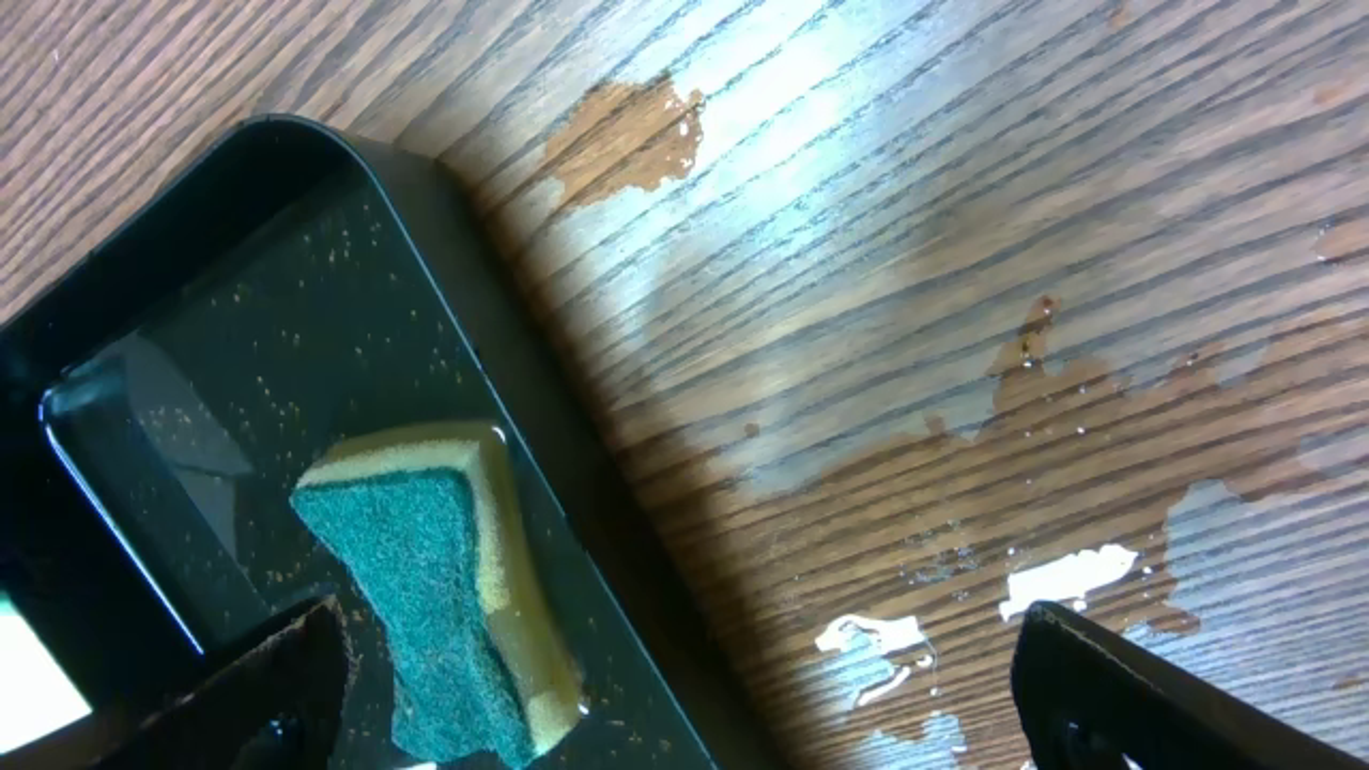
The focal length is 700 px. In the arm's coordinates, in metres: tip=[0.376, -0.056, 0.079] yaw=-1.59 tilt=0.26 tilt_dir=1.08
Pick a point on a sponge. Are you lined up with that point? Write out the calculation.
Sponge: pixel (407, 499)
Where the gripper would land: (757, 419)
Error right in the picture ≈ -0.083 m
Error up in the picture ≈ -0.019 m
Picture right, in the arm's axes = (cos(yaw), sin(yaw)) = (cos(-1.59), sin(-1.59)) = (-0.019, -1.000)
Picture up, in the arm's axes = (-sin(yaw), cos(yaw)) = (1.000, -0.019)
Move = error right × picture right + error up × picture up = -0.083 × (-0.019, -1.000) + (-0.019) × (1.000, -0.019) = (-0.017, 0.083) m
Goal = tip + move = (0.376, -0.056) + (-0.017, 0.083) = (0.359, 0.027) m
Length of the move = √((-0.017)² + 0.083²) = 0.085 m
Lined up (within 0.02 m)? 0.085 ≥ 0.02, so no
